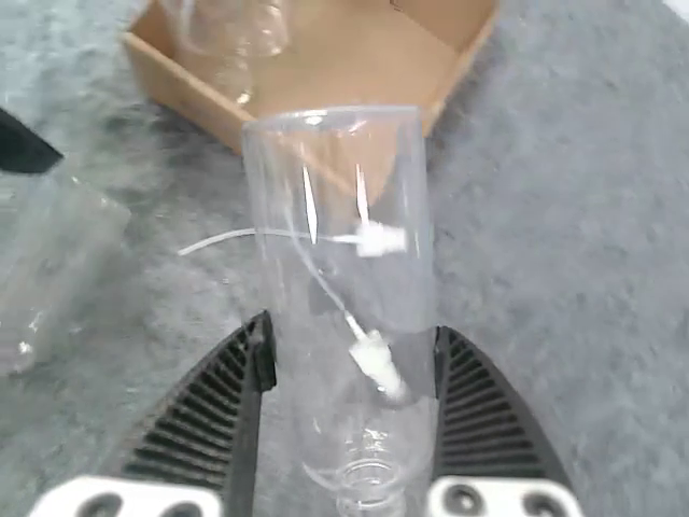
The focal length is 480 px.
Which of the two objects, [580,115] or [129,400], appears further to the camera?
[580,115]

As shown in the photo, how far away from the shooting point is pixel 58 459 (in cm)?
25.0

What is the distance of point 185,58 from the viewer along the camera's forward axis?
313mm

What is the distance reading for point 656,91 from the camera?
15.49 inches

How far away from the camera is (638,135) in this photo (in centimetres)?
38.0

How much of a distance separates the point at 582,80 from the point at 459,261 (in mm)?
185

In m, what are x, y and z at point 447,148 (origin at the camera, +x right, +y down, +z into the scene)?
(0.065, -0.078, 0.341)

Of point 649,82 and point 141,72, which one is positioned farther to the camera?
point 649,82

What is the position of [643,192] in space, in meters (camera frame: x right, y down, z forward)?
(0.218, -0.051, 0.368)

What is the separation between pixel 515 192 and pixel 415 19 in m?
0.145

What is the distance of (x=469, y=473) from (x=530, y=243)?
27.9cm

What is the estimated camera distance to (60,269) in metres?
0.271

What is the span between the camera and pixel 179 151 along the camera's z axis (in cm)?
30.2

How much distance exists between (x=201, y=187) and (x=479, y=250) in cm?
18.6

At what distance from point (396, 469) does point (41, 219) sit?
248mm

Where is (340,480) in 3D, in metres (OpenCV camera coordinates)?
(-0.004, 0.062, 0.137)

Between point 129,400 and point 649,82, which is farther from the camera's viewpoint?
point 649,82

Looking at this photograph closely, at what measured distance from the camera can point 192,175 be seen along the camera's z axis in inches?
11.84

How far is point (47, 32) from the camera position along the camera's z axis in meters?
0.301

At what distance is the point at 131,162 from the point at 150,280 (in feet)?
0.243

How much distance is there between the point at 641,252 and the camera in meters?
0.356
